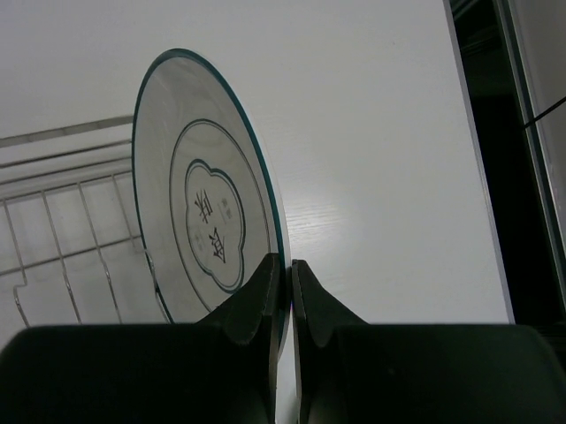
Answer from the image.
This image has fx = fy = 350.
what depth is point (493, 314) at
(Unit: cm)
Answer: 45.5 cm
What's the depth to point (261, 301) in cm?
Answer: 9.5 cm
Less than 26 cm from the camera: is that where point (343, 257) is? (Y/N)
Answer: N
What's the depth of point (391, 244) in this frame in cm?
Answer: 42.3 cm
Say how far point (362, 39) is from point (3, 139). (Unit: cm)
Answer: 41.1 cm
